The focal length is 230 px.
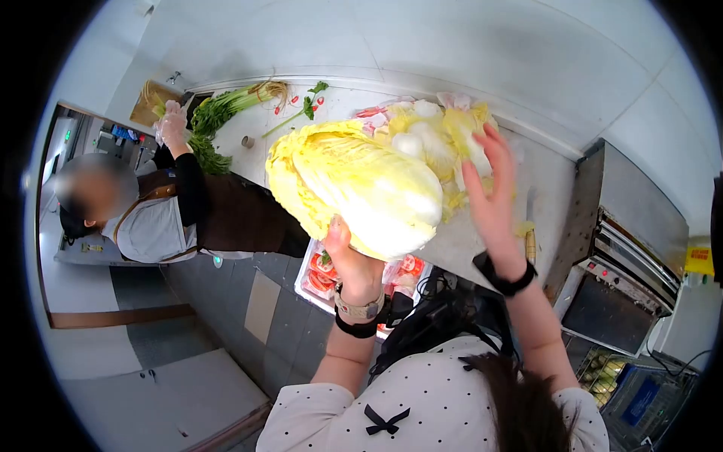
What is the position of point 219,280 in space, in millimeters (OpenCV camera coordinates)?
(-1621, 506, 1915)

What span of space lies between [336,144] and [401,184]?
0.056 metres

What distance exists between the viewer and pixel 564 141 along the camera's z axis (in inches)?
16.73

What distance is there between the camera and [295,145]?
0.496ft

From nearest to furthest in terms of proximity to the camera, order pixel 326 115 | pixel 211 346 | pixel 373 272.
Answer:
pixel 373 272
pixel 326 115
pixel 211 346

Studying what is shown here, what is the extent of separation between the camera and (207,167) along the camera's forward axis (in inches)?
27.73

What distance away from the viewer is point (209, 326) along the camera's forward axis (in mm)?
1946

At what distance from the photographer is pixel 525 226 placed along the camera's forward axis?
489mm

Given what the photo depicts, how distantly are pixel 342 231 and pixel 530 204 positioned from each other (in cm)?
54.0

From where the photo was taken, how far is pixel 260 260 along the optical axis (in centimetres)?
175.1

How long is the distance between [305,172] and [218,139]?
106.7 centimetres

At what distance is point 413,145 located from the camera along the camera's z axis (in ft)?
1.626

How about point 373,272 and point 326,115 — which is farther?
point 326,115

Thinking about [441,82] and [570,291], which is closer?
[570,291]

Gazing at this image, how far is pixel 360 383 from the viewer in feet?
0.954

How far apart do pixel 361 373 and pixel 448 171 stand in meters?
0.463

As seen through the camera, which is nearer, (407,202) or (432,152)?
(407,202)

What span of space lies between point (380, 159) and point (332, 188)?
0.134 ft

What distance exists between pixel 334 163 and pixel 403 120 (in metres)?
0.452

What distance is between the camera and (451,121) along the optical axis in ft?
1.641

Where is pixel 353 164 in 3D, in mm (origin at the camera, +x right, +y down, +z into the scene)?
(-18, -46, 156)

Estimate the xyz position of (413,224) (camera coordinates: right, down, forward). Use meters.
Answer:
(0.026, -0.005, 0.175)

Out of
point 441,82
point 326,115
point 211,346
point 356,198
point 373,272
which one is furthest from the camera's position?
point 211,346
